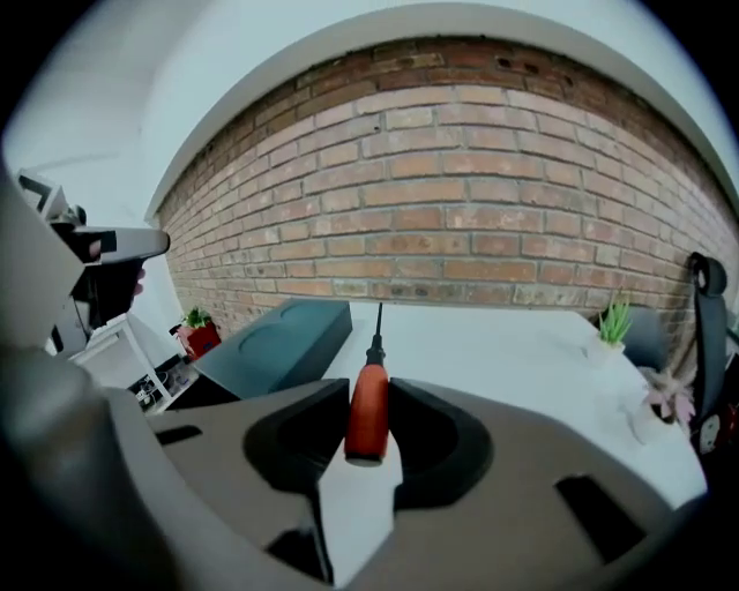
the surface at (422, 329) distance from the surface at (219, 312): 42 inches
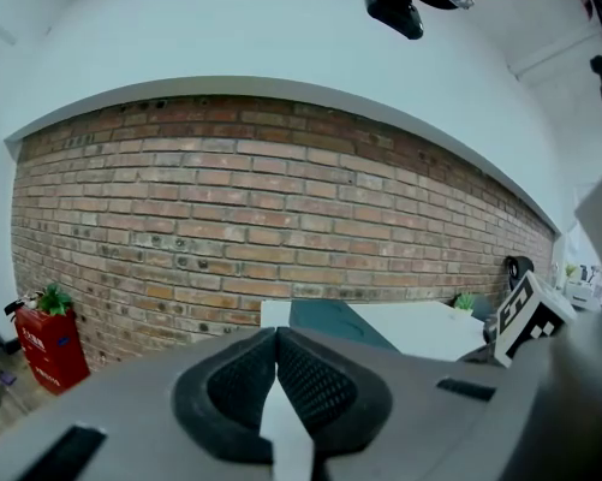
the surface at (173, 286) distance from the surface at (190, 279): 3 inches
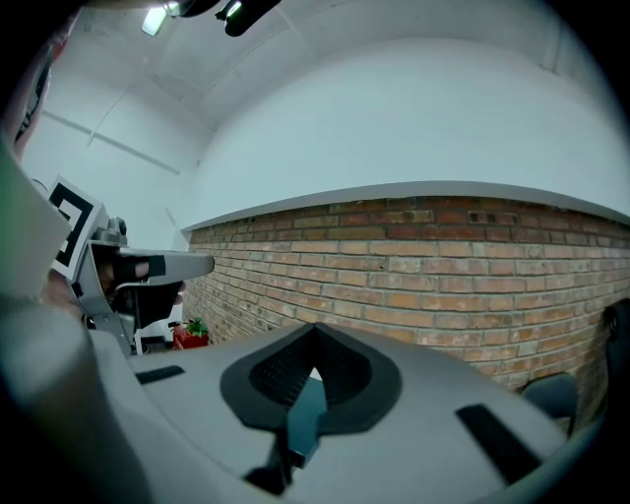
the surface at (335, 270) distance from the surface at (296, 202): 12 inches
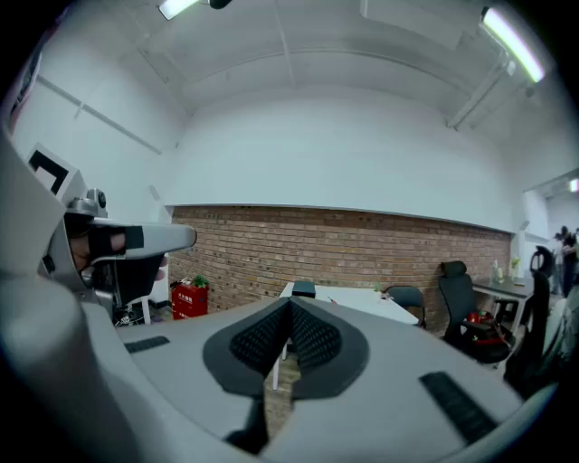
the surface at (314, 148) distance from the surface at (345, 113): 24 inches
